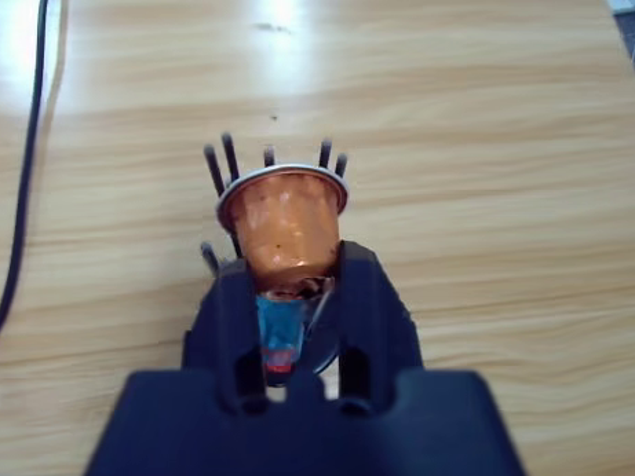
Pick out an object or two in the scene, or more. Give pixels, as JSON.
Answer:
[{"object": "black cable", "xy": [30, 143]}, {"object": "orange capsule", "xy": [284, 227]}, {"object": "capsule rack", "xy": [269, 160]}]

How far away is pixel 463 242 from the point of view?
36.0 cm

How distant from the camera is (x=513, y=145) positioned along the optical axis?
0.400 meters

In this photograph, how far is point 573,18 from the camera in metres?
0.464

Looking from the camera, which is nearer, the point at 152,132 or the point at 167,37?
the point at 152,132

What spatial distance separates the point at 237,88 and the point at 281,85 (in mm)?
41

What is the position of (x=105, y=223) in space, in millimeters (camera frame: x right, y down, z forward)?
(-173, -12, 330)

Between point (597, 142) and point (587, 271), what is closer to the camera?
point (587, 271)

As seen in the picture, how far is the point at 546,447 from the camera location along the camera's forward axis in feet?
1.012

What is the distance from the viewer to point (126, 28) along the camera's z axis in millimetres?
400

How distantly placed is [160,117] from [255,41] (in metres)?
0.120

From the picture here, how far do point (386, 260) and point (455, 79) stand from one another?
20.2 centimetres

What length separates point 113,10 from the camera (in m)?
0.405

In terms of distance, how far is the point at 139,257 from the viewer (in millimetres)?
324

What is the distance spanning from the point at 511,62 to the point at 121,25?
1.256 ft

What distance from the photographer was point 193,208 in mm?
344

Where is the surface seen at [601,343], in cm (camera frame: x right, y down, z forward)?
(23.7, 8.8, 34.3)

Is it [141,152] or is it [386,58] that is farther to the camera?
[386,58]
